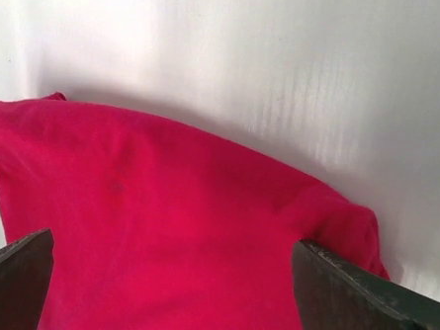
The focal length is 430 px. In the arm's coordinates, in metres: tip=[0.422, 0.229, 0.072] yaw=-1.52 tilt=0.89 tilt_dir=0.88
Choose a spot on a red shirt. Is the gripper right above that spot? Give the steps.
Red shirt: pixel (172, 215)
Going straight down, the gripper lands at: (214, 225)
Offset right in the picture ≈ -0.021 m
Offset up in the picture ≈ -0.001 m
Picture right, in the arm's axes = (cos(yaw), sin(yaw)) = (cos(-1.52), sin(-1.52)) = (0.051, -0.999)
Picture up, in the arm's axes = (-sin(yaw), cos(yaw)) = (0.999, 0.051)
Move = offset right * picture right + offset up * picture up = -0.021 * (0.051, -0.999) + (-0.001) * (0.999, 0.051) = (-0.002, 0.021) m
Goal = tip + move = (0.422, 0.229) + (-0.002, 0.021) = (0.420, 0.250) m
Length of the move = sqrt((-0.002)^2 + 0.021^2) = 0.021 m
Lined up (within 0.02 m)? 0.021 >= 0.02, so no
